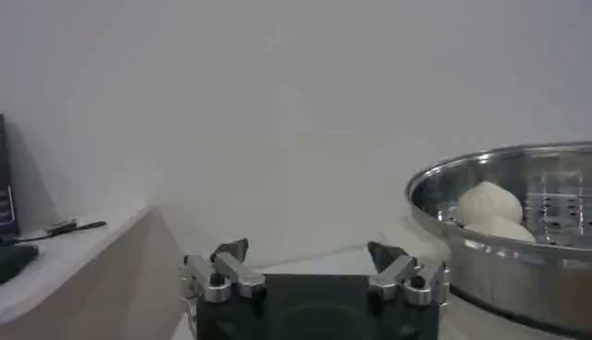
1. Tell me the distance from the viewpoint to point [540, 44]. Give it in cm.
~58.1 centimeters.
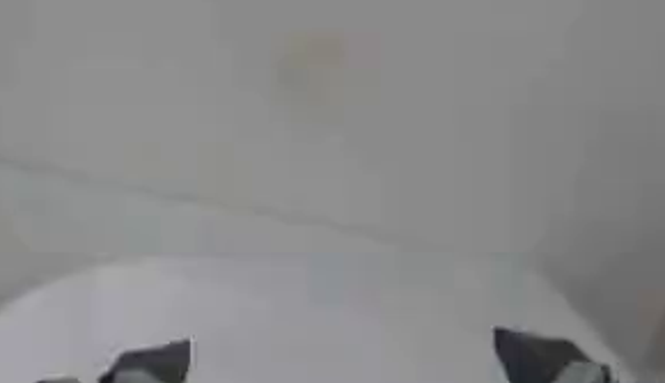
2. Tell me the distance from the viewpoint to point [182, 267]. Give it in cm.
~46.9 centimeters.
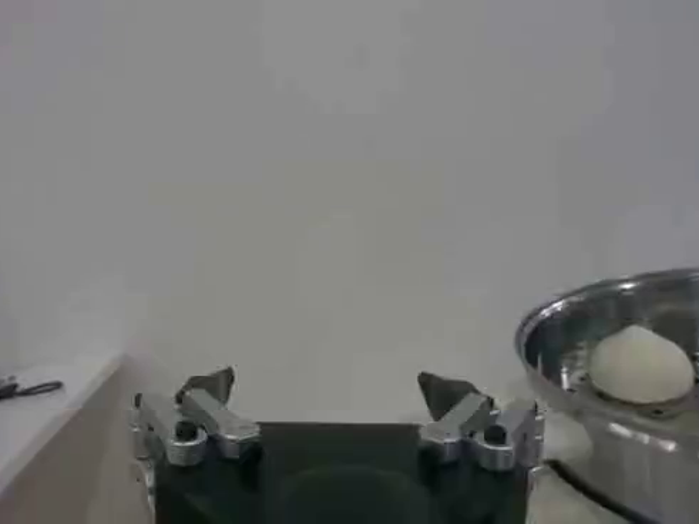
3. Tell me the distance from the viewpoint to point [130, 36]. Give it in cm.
~59.1 centimeters.
